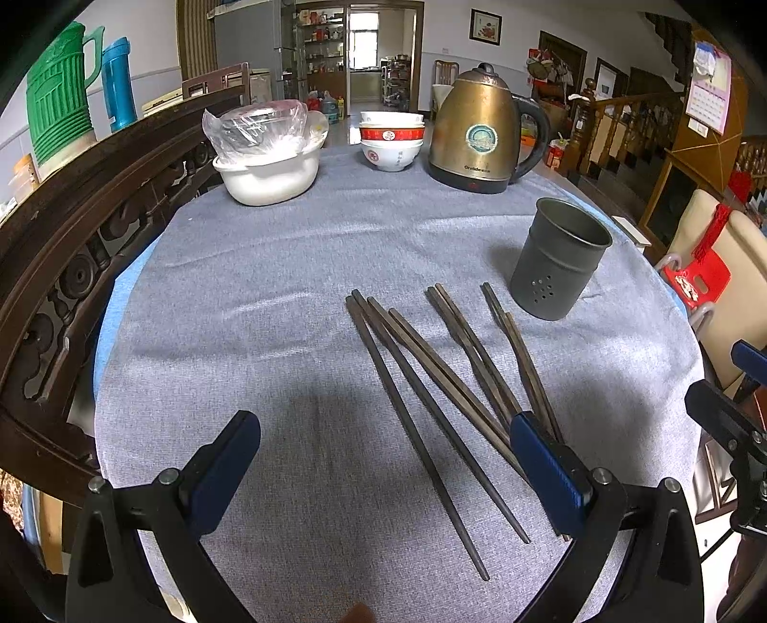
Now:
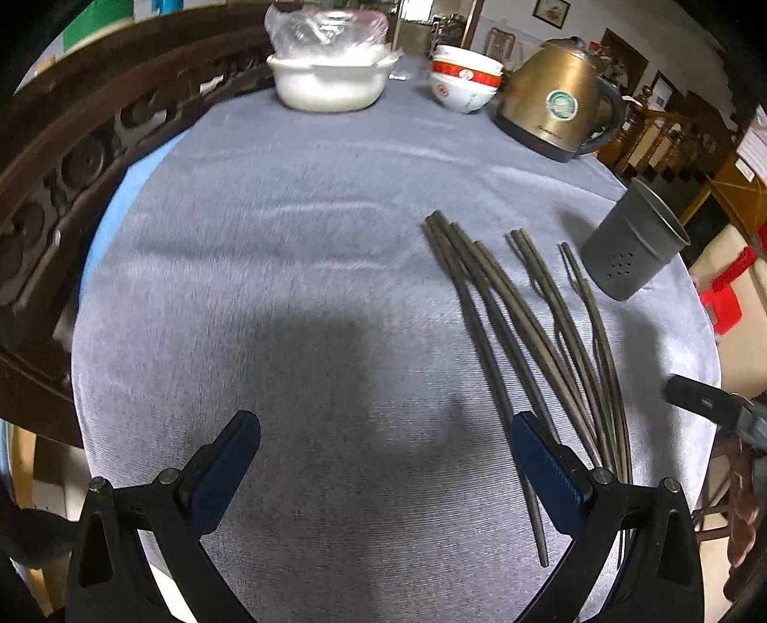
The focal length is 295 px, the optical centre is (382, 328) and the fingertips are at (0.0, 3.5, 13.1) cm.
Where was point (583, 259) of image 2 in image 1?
[511, 291]
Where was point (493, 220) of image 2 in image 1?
[415, 280]
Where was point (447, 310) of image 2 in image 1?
[366, 375]
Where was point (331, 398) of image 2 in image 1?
[280, 456]
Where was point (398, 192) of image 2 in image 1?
[328, 276]
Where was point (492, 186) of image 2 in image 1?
[417, 245]
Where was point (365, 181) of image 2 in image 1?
[302, 271]
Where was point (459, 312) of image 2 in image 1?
[376, 375]
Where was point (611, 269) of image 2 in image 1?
[536, 295]
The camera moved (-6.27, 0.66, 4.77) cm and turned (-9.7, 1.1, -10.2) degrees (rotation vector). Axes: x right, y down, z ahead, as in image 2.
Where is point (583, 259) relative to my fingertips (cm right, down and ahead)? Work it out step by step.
In image 1: (511, 291)
Lens distortion: too large to triangulate
Estimated depth ≈ 24.6 cm
Right of the camera ≈ 20.6 cm
Down from the camera ≈ -7.2 cm
Offset = (right, down, depth) − fingertips = (20.6, -7.2, 24.6) − (0.0, 3.5, 13.1) = (20.6, -10.7, 11.5) cm
Between the fingers? no
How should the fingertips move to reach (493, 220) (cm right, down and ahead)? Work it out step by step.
In image 1: (415, 280)
Lens distortion: too large to triangulate
Estimated depth ≈ 24.6 cm
Right of the camera ≈ 10.2 cm
Down from the camera ≈ -10.1 cm
Offset = (right, down, depth) − fingertips = (10.2, -10.1, 24.6) − (0.0, 3.5, 13.1) = (10.2, -13.6, 11.5) cm
Between the fingers? no
